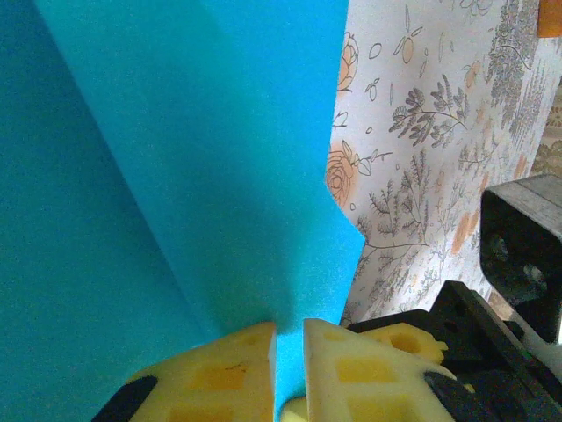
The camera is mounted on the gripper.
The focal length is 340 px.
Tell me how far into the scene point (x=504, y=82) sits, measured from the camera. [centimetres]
Roughly 26.2 centimetres

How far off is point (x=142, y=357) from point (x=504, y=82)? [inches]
Roughly 12.0 inches

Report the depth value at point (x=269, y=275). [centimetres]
Roughly 9.2 centimetres

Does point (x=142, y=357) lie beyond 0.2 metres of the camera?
Nope

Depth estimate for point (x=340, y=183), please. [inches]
Roughly 4.9 inches

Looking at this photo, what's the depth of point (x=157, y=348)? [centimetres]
Roughly 8.3 centimetres

